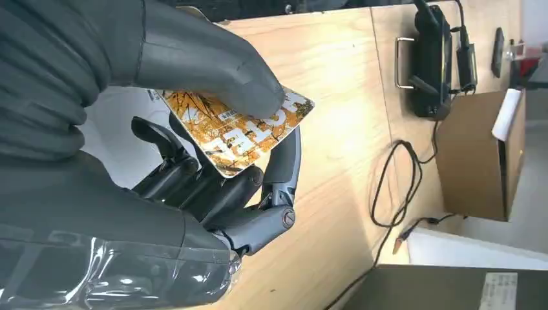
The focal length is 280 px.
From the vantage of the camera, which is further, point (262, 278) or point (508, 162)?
point (508, 162)

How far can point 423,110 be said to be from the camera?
477 mm

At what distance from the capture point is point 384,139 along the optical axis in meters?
0.467

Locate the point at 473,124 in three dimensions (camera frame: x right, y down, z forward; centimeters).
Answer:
(41.2, -6.8, 57.6)

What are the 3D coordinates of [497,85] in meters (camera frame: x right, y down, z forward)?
(0.817, -0.263, 1.017)

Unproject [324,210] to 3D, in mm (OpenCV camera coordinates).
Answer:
(66, 71, 375)

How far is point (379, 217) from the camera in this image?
46.8 cm

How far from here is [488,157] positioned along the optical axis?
0.549 m

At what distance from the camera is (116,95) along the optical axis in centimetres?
20.8

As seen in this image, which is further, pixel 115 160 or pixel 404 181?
pixel 404 181

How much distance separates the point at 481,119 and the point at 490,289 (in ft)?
1.320

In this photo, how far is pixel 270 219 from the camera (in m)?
0.125

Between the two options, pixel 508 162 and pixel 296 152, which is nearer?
pixel 296 152

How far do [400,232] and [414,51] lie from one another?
33.6cm

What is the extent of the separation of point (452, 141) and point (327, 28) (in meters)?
0.401

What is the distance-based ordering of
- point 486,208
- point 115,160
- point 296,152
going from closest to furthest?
point 296,152 → point 115,160 → point 486,208

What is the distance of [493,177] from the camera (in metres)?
0.562

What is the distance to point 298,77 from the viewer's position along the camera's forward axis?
333 millimetres

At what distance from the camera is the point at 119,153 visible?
0.691 feet

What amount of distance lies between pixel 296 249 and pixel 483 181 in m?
0.478

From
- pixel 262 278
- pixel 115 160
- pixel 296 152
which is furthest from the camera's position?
pixel 262 278

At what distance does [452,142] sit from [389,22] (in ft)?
0.962

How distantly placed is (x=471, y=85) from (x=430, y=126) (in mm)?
243
